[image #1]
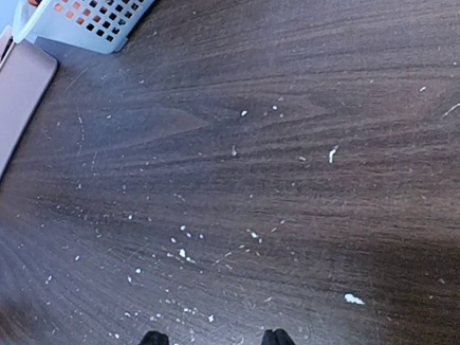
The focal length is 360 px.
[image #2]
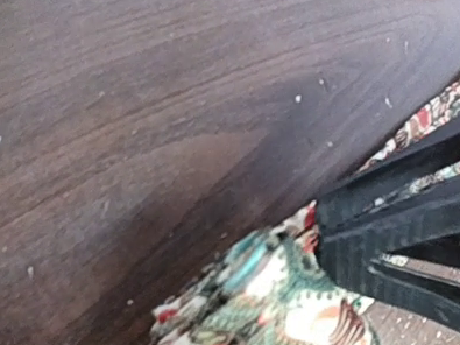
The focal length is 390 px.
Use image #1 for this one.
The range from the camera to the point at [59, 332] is 0.259 meters.
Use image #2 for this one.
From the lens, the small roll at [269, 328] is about 0.087 meters away.
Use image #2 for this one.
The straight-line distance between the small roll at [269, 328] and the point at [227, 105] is 0.100 meters.
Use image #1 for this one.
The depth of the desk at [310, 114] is 0.185 meters.
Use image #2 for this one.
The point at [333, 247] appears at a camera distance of 0.101 meters.
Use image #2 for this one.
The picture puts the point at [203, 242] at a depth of 0.138 meters.
